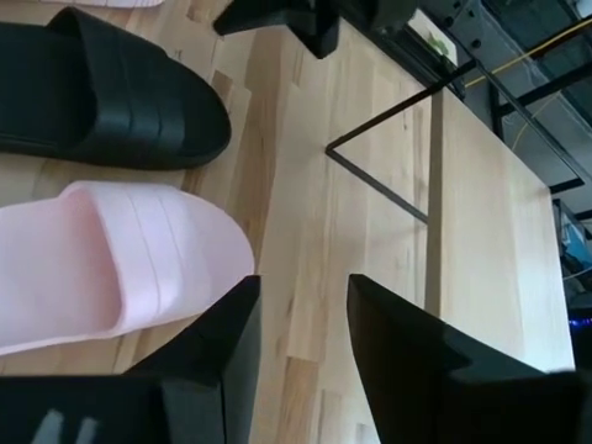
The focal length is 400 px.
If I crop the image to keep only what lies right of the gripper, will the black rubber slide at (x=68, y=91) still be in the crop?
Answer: No.
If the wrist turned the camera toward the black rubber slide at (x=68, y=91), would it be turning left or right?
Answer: Left.
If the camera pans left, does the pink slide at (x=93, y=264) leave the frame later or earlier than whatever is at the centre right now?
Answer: Later.
